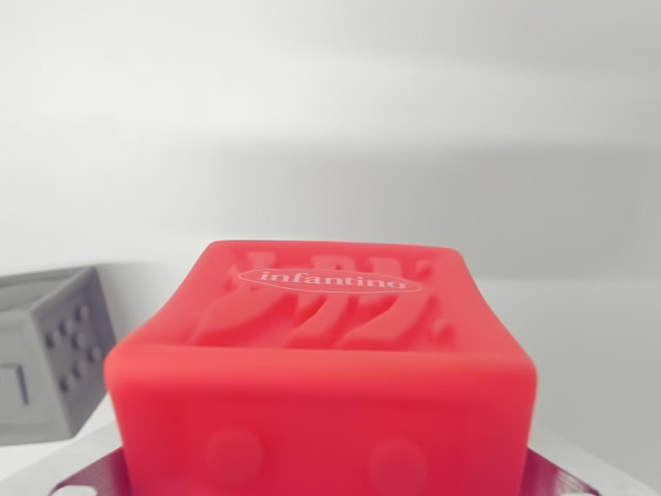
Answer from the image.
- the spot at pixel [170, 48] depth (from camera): 21.3 cm
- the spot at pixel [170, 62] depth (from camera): 21.5 cm
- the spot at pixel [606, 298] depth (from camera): 24.3 cm
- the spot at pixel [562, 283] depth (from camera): 24.1 cm
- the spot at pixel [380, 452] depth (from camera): 7.3 cm
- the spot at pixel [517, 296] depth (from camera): 24.2 cm
